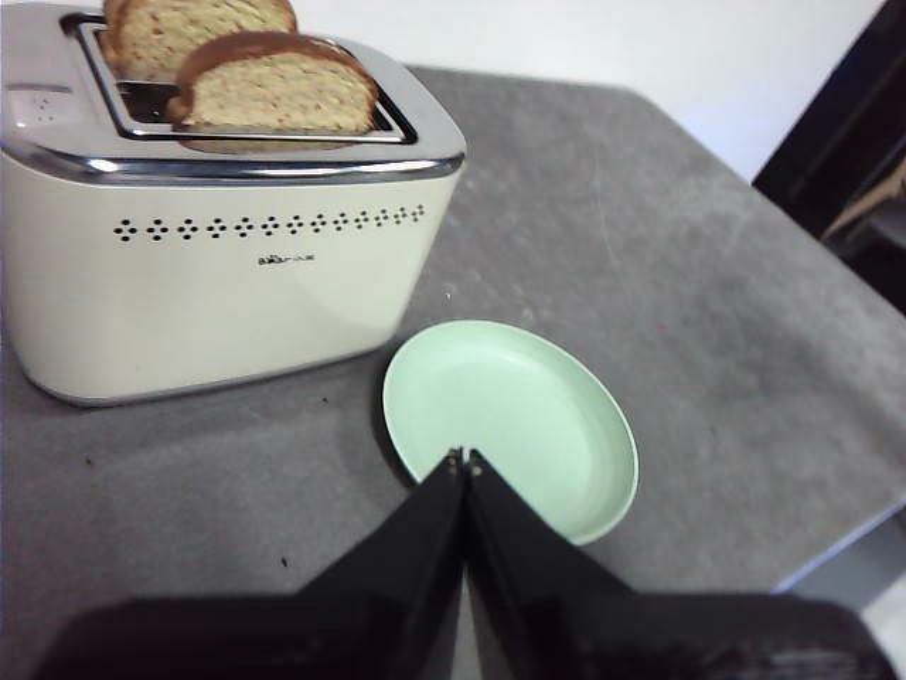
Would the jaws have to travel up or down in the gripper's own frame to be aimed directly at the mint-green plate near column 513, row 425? down
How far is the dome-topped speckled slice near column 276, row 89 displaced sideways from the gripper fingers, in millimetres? 92 mm left
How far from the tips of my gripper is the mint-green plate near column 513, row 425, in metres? around 0.363 m
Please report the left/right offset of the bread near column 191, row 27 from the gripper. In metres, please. 0.143 m left
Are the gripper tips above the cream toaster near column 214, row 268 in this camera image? no
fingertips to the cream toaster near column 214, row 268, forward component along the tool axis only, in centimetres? around 21.9 cm
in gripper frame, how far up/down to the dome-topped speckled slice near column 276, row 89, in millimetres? 76 mm up
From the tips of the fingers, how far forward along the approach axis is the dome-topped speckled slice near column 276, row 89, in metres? around 0.226 m
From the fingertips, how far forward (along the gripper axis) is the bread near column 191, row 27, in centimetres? around 26.0 cm
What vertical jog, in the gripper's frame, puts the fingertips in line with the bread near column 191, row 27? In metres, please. 0.107 m up
